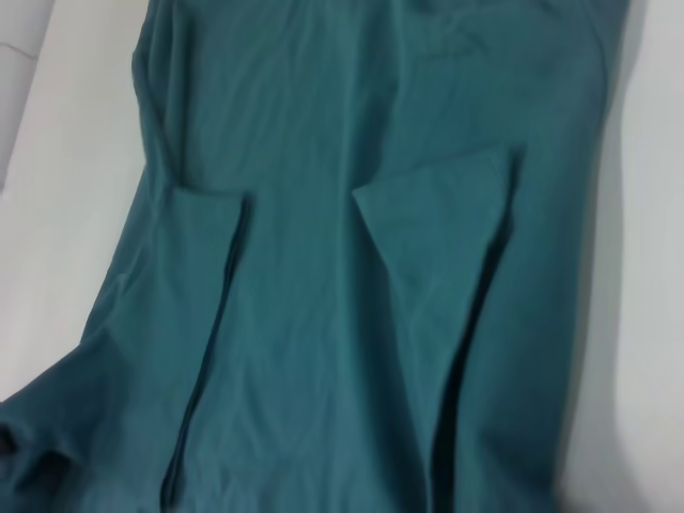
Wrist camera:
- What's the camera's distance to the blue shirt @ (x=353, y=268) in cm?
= 31.0
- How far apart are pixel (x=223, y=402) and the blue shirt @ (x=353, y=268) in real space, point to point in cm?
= 11.3
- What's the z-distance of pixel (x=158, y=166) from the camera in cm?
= 47.5
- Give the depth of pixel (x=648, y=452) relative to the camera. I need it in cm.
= 21.4
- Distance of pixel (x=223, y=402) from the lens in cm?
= 35.8
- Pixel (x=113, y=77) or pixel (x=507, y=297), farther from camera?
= pixel (x=113, y=77)
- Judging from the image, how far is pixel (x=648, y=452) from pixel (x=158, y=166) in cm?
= 37.6
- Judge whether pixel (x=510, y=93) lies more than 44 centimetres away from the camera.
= Nope.
